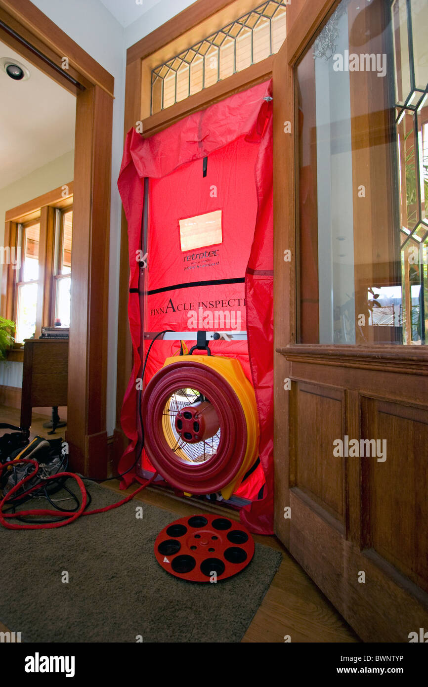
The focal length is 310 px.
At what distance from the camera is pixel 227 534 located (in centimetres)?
124

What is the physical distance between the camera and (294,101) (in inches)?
50.4

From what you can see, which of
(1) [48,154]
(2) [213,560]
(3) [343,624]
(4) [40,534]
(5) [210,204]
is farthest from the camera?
(1) [48,154]

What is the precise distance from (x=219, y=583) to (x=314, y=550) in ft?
1.10

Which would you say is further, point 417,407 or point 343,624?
point 343,624

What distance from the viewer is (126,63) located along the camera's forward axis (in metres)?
2.09

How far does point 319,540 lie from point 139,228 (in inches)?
71.5

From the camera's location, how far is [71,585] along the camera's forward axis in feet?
3.33

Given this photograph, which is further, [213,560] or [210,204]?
[210,204]

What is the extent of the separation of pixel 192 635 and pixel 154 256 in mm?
1708

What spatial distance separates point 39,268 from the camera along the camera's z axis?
382cm

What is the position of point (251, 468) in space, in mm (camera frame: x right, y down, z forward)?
(176, 581, 1423)

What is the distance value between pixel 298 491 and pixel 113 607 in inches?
28.0

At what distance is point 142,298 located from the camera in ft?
6.32

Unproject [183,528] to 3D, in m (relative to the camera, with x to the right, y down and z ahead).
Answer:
(-0.13, 0.77, 1.27)

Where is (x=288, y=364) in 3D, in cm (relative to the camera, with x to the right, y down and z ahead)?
(30, 9, 124)

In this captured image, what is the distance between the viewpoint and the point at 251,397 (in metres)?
1.40

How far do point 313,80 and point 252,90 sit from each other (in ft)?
1.08

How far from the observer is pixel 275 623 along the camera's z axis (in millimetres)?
875

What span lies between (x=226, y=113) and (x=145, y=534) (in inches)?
78.1

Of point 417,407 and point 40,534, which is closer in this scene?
point 417,407

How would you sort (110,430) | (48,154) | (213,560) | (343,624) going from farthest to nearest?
1. (48,154)
2. (110,430)
3. (213,560)
4. (343,624)

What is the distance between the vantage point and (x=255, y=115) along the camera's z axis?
4.45 ft
